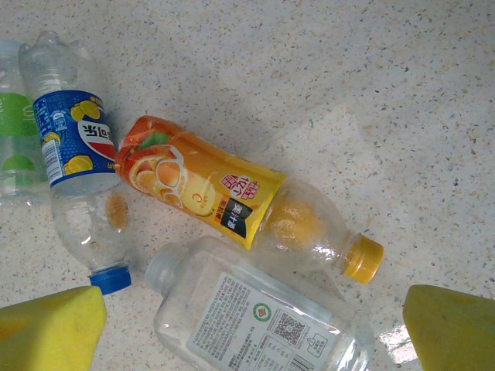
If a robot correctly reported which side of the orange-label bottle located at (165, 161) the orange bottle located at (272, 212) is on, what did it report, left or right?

Right

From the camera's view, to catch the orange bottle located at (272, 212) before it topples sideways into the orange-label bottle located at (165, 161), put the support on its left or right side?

Left

